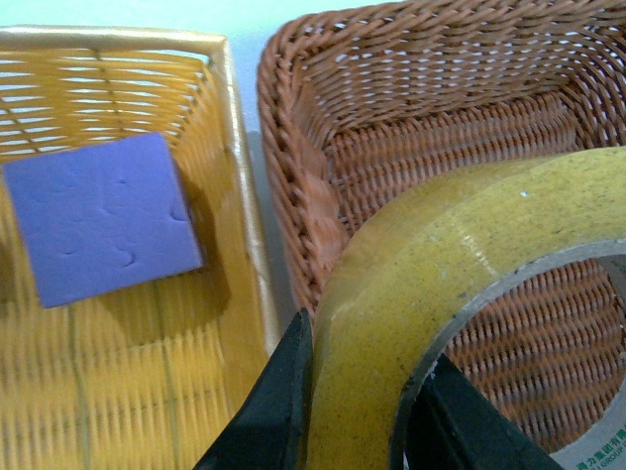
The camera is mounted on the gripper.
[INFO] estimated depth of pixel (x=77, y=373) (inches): 8.0
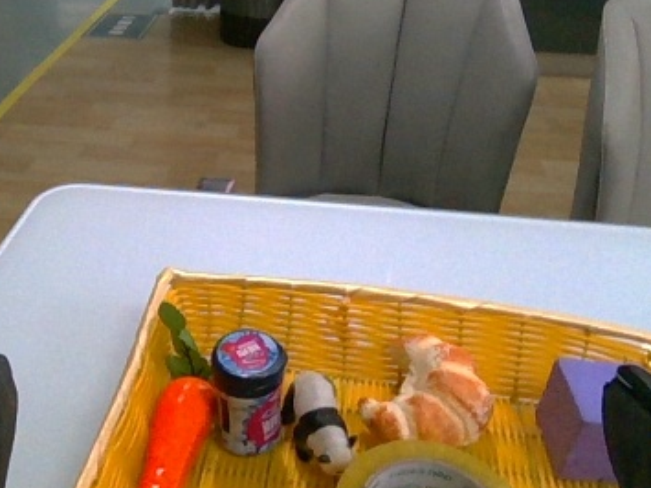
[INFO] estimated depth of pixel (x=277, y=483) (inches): 19.5
